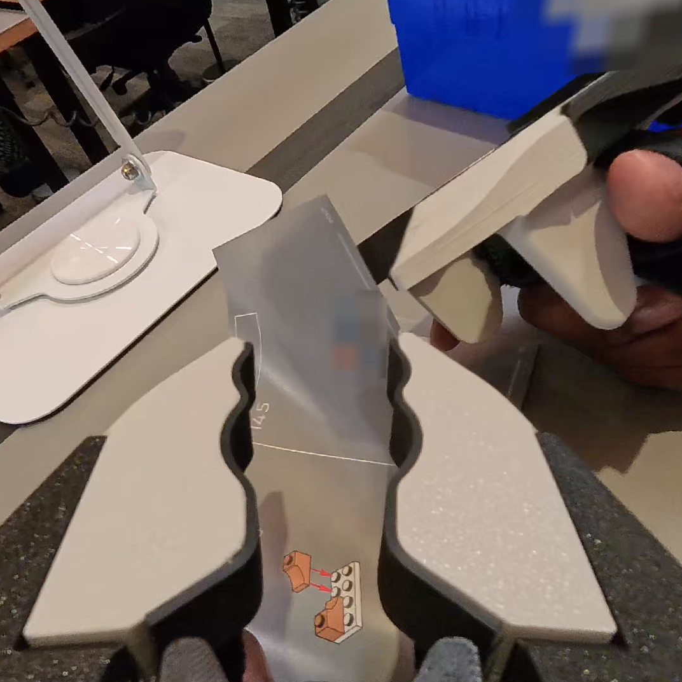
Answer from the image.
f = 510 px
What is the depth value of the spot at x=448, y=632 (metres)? approx. 0.066 m
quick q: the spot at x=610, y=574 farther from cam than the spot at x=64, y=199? no
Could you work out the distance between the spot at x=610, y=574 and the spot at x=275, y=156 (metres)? approx. 0.380 m
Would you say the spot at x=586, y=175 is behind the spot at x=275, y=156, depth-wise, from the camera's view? no
